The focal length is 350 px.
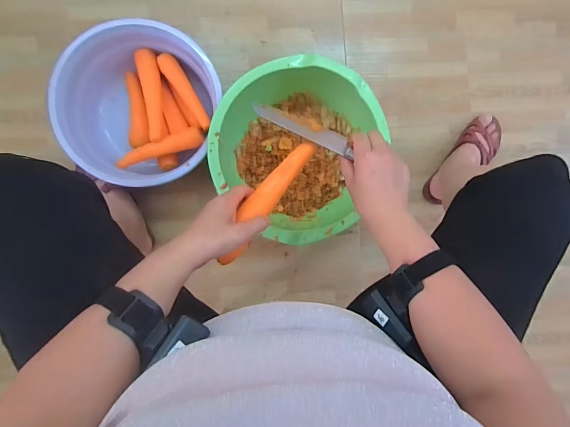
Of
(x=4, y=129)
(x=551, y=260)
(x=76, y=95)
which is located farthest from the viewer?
(x=4, y=129)

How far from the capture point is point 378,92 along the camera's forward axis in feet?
2.618

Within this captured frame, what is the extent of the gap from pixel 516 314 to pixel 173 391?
382 mm

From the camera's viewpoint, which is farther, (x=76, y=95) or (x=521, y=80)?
(x=521, y=80)

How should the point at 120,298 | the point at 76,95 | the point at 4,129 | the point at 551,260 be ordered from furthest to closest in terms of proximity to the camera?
the point at 4,129, the point at 76,95, the point at 551,260, the point at 120,298

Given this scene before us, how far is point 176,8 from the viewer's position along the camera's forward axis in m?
0.789

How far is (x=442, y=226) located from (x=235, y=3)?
0.660 meters

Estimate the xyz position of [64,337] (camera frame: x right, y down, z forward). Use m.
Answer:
(-0.188, 0.107, 0.316)

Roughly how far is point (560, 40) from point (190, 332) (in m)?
1.038

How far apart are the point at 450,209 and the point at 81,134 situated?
2.201 feet

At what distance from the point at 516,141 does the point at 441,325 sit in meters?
0.679

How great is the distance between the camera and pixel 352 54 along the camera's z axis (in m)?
0.796

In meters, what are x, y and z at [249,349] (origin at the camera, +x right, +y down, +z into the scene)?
(-0.028, 0.108, 0.282)

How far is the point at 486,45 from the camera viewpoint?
80.5 cm

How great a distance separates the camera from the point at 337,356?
28.0cm

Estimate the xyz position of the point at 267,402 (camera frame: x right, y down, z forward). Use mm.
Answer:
(-10, 116, 218)

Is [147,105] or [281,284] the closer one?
[147,105]

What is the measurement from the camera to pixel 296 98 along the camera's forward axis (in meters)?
0.749

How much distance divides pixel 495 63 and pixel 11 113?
1.056 meters

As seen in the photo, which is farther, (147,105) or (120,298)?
(147,105)

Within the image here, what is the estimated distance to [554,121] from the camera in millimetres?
825

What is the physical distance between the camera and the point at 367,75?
2.610ft

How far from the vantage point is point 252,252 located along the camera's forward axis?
0.770 metres
